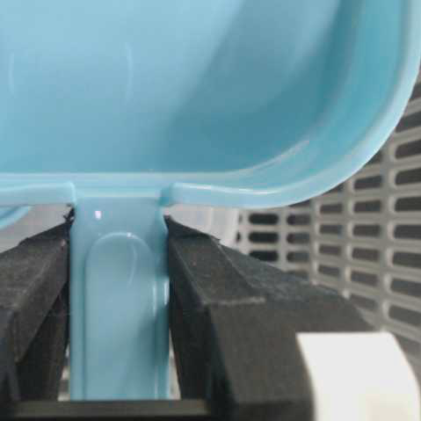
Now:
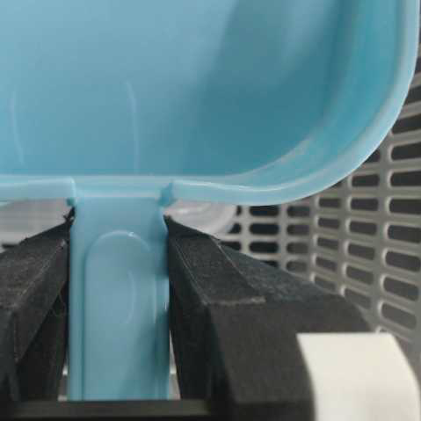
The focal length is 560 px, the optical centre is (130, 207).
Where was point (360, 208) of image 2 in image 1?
[363, 211]
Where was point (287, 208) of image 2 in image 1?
[286, 217]
